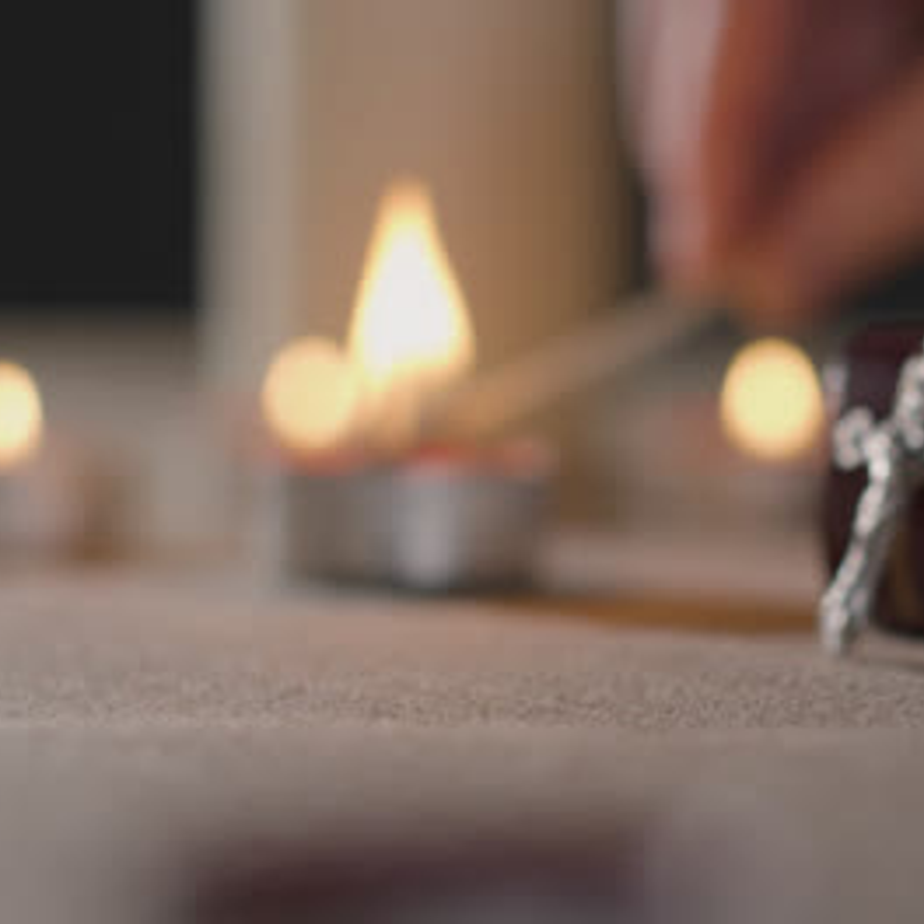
How long do you think the tealight candle at column 386, row 435 is (cm)? Answer in JSON.

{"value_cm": 5.2}

From this photo, how wide is the tealight candle at column 386, row 435 (cm)? Answer in JSON.

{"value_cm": 3.5}

How far does the camera sit from the silver crucifix at column 908, row 456 (cm)? Answer in JSON.

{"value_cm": 28.5}

Checking: how far is the tealight candle at column 386, row 435 from my camera right now (cm)? Answer in JSON.

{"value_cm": 36.2}

